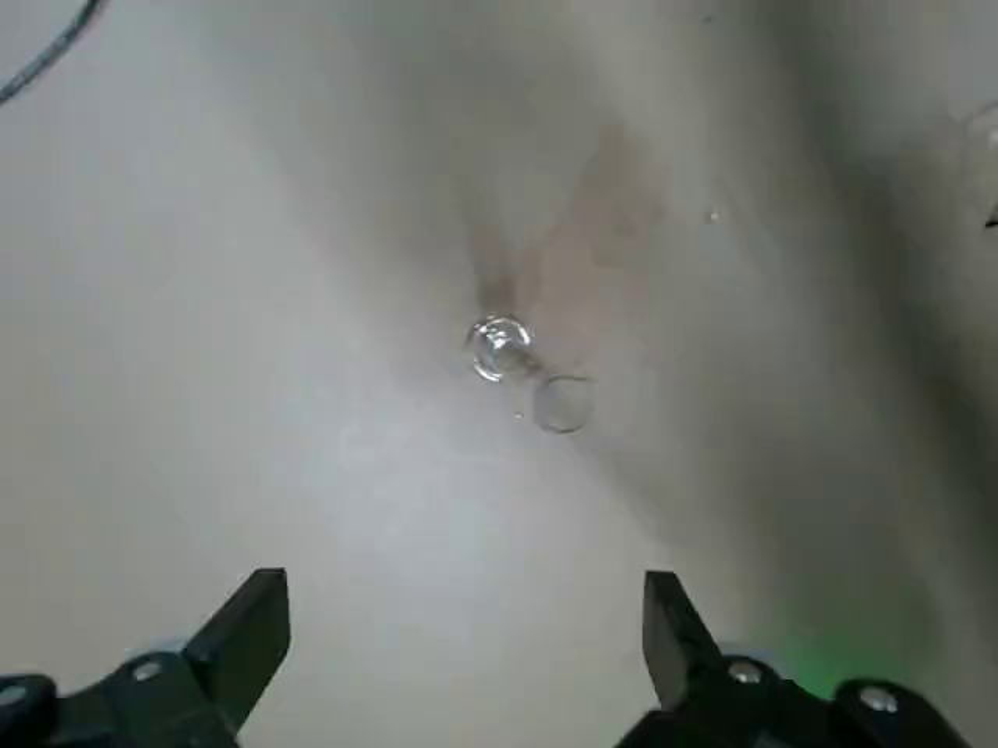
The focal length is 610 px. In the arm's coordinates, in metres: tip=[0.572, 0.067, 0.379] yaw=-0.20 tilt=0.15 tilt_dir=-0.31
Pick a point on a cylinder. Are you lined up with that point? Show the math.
Cylinder: at (499, 348)
Going straight down, the gripper lands at: (435, 378)
Error right in the picture ~ 0.057 m
Error up in the picture ~ 0.026 m
Picture right, in the arm's axes = (cos(yaw), sin(yaw)) = (cos(-0.20), sin(-0.20)) = (0.980, -0.199)
Picture up, in the arm's axes = (-sin(yaw), cos(yaw)) = (0.199, 0.980)
Move = error right * picture right + error up * picture up = 0.057 * (0.980, -0.199) + 0.026 * (0.199, 0.980) = (0.061, 0.014) m
Target = tip + move = (0.572, 0.067) + (0.061, 0.014) = (0.633, 0.081) m
Length of the move = sqrt(0.061**2 + 0.014**2) = 0.063 m
Lined up (within 0.02 m)? 0.063 >= 0.02, so no
